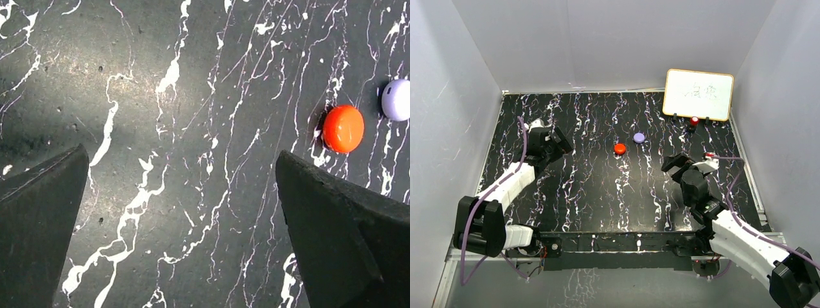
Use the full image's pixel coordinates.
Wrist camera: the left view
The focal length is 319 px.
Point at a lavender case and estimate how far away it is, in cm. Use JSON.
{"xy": [399, 99], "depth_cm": 35.5}
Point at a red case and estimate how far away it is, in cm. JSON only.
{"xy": [344, 128], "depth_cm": 31.2}
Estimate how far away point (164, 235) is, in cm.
25.4
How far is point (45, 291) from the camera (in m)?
0.106
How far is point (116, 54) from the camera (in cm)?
22.4
